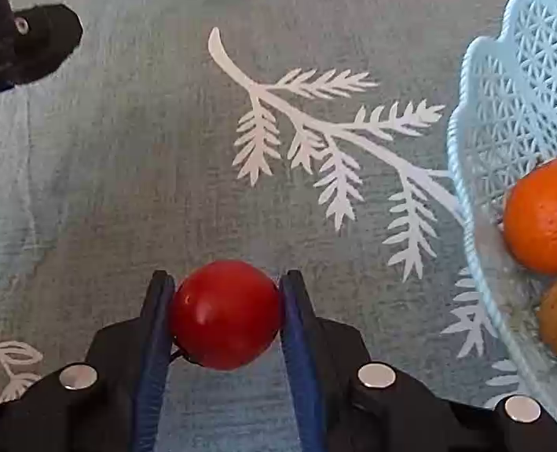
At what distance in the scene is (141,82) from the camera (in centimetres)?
23.9

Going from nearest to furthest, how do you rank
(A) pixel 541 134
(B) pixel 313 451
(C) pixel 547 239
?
(B) pixel 313 451 → (C) pixel 547 239 → (A) pixel 541 134

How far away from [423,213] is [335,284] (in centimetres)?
4.5

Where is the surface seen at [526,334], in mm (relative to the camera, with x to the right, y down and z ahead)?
(66, 30, 114)

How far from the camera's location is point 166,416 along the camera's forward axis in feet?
0.491

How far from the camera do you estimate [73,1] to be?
29.5 cm

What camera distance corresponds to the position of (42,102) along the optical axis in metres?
0.240

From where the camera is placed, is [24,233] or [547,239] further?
[24,233]

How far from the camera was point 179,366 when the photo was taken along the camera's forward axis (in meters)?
0.159

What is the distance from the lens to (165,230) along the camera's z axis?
0.190 meters

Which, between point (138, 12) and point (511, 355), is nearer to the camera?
point (511, 355)

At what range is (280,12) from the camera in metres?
0.255

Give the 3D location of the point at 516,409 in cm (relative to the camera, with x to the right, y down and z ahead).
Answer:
(4.3, 3.3, 7.5)

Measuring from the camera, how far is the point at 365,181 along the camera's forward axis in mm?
191

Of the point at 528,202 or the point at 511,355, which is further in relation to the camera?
the point at 528,202

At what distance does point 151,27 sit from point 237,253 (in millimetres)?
160

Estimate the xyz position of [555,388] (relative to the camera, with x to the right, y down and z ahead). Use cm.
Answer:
(7.2, 4.3, 10.5)

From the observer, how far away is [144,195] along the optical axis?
20.0 cm

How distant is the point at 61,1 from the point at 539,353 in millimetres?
354

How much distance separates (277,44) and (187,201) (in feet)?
0.336

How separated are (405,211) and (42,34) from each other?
150 mm

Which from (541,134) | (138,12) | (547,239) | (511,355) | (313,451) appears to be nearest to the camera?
(313,451)

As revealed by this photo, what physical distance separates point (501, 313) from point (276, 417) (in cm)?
7.7
